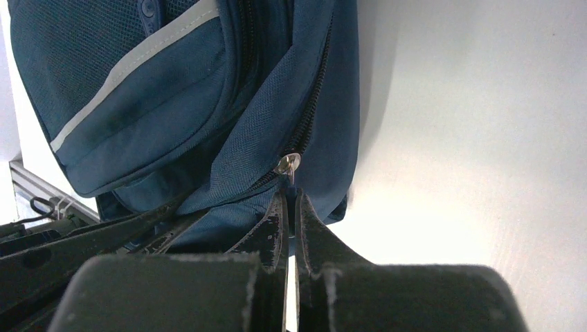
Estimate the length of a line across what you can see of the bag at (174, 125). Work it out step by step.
Actual size ≈ 21.6 cm
Endpoints: (41, 125), (358, 125)
Size in the image = 358 − 41 = 317 px
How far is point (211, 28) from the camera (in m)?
0.131
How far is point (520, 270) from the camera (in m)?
0.172
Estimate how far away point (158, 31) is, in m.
0.141
